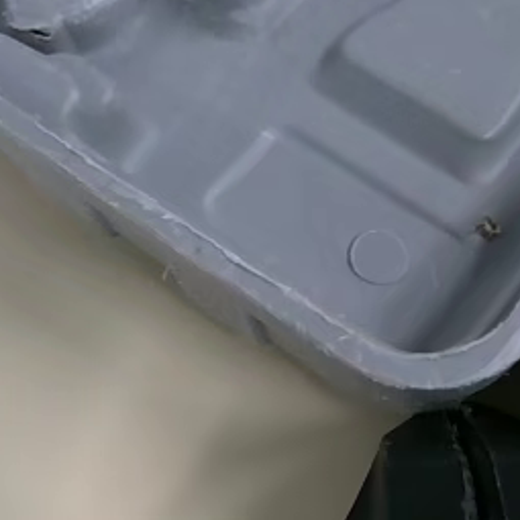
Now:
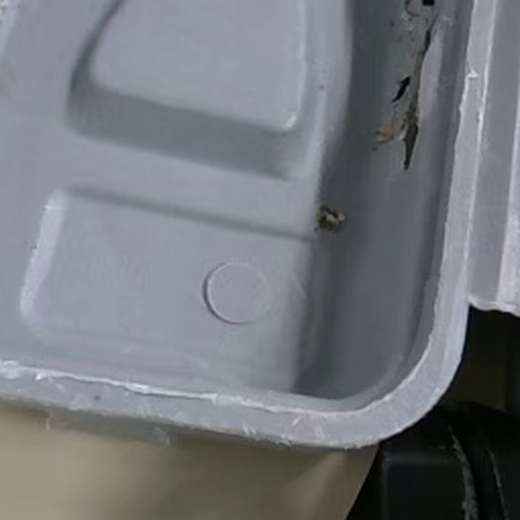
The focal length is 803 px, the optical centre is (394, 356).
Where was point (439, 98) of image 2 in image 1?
moved
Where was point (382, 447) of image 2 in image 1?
on the gripper
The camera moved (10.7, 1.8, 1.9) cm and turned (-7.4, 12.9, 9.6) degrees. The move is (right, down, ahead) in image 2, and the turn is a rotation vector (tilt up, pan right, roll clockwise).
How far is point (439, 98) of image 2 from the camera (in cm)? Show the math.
Same point in image 1: it moved, so can't triangulate
Estimated depth: about 9.3 cm
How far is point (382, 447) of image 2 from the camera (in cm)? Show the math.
Same point in image 1: it moves with the camera, so can't triangulate
Estimated depth: about 8.1 cm
